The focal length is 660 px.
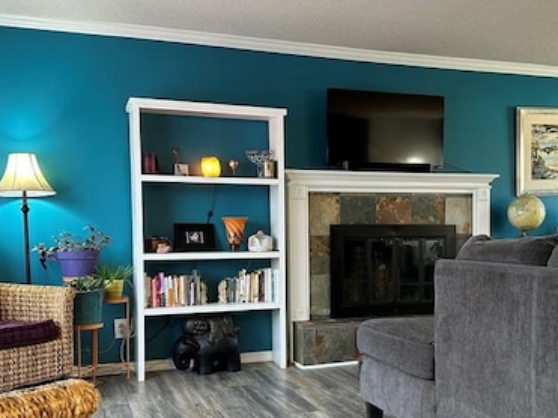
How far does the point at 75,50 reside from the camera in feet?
16.0

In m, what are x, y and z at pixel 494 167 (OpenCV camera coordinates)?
(1.98, -0.38, 5.94)

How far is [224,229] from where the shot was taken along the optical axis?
5.08 m

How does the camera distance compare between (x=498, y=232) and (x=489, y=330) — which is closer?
(x=489, y=330)

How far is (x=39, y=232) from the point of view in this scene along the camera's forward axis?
4.75 metres

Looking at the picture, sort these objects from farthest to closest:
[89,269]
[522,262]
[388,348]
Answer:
[89,269] → [388,348] → [522,262]

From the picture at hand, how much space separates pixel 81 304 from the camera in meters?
4.36

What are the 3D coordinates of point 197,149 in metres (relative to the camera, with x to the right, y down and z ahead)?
(-0.60, -0.44, 5.07)

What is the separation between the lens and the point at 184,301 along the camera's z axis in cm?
473

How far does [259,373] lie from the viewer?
466 cm

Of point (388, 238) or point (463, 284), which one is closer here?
point (463, 284)

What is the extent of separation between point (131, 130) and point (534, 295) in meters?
3.24

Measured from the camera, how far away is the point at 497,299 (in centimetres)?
236

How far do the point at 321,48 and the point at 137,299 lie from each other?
243 cm

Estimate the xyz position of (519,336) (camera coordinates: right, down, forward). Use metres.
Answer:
(0.85, 0.45, 2.24)

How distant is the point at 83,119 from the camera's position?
487 cm

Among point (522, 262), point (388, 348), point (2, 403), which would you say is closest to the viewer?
point (2, 403)

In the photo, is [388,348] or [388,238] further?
[388,238]

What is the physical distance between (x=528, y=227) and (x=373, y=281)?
1.56 m

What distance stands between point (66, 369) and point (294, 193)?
2.04 metres

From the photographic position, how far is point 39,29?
4815 mm

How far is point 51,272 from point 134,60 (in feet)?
5.33

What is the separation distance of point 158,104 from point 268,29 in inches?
39.1
